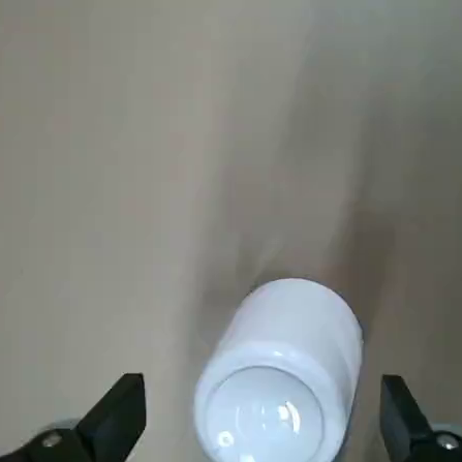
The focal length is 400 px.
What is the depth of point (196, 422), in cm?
14.8
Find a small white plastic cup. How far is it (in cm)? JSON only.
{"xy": [277, 387], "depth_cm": 13.9}
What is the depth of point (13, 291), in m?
0.242
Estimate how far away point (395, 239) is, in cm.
20.9
